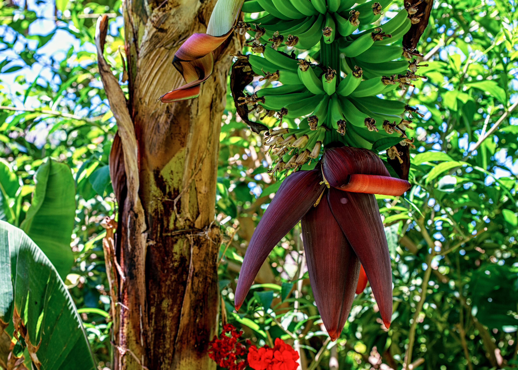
How long is the banana flower located at [332, 232], as best you can tell? Report lengths in meters.
Answer:
0.247 metres
From where this photo was taken, how far away is the banana flower located at [332, 232]? Report lengths in meters.
Answer:
0.709 metres
Which is closer to where the photo was taken from, the green leaf located at [53, 214] or the flower petal located at [330, 267]?
Answer:
The flower petal
Tell me how far into the scene the green banana located at [383, 104] sits, measured from the camera. Report lengths in meters.
Answer:
0.832 metres
